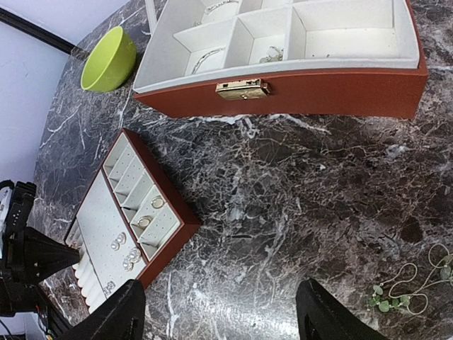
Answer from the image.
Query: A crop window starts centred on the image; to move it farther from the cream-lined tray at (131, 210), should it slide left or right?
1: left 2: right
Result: 2
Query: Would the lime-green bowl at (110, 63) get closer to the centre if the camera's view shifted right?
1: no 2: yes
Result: 1
